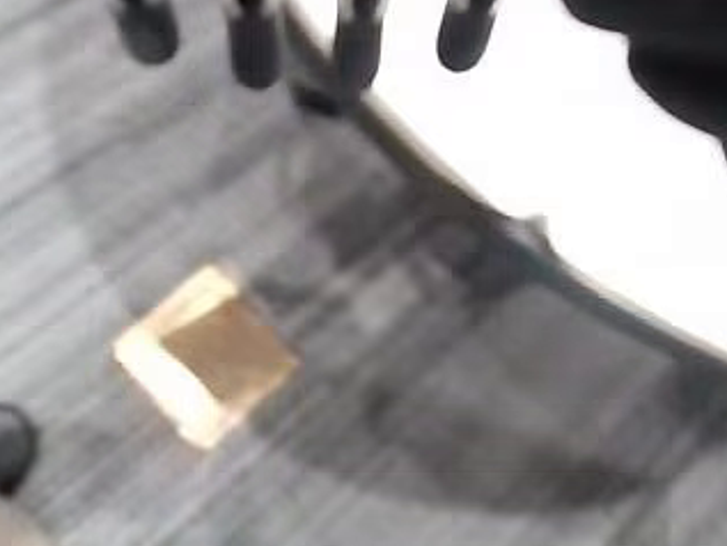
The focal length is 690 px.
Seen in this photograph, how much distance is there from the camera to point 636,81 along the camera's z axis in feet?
0.336

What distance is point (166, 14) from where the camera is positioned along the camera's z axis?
14.5 cm

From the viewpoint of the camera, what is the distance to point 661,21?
0.084m

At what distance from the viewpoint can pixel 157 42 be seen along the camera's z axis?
15.2cm

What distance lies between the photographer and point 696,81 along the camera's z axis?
9.3 centimetres

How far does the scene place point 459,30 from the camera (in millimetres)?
138

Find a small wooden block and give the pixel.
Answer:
(207, 356)
